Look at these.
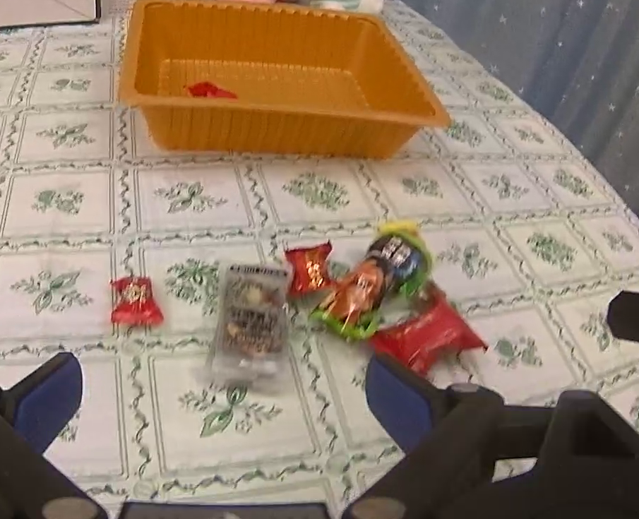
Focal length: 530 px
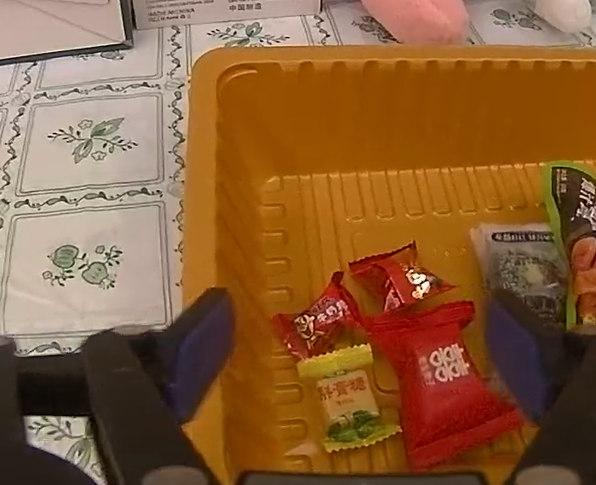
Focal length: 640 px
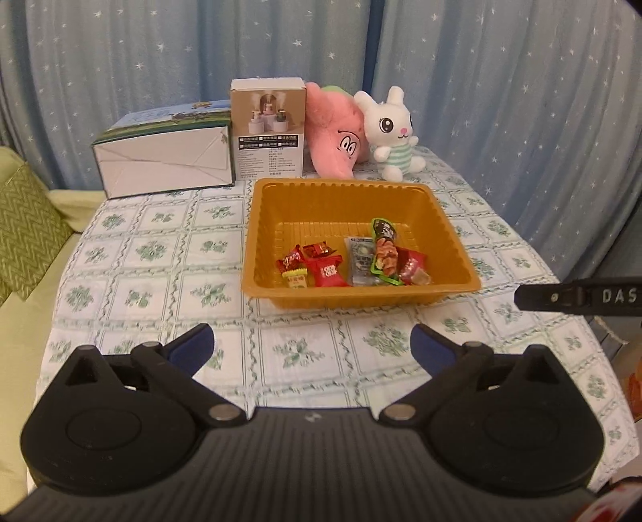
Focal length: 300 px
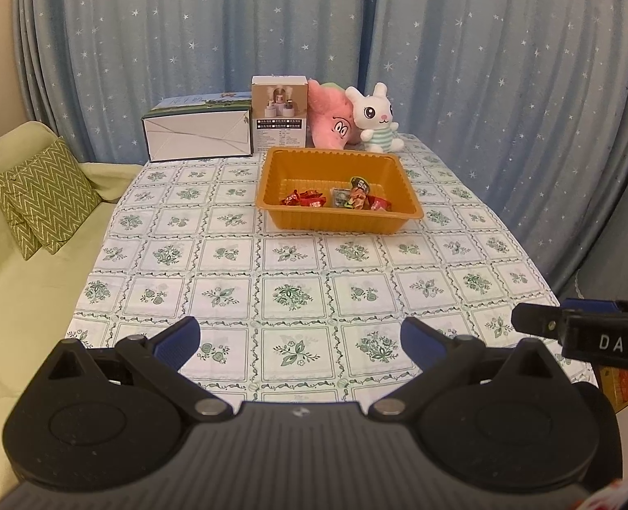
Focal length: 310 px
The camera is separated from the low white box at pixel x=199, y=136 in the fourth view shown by 65.3 cm.
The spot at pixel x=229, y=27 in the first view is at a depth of 50.7 cm.
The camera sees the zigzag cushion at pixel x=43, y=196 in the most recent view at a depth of 80.2 cm.
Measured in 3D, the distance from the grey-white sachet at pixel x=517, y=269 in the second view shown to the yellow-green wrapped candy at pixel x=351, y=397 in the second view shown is 9.4 cm.
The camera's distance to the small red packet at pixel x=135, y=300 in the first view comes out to 28.9 cm.
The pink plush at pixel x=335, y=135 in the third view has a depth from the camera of 53.6 cm.
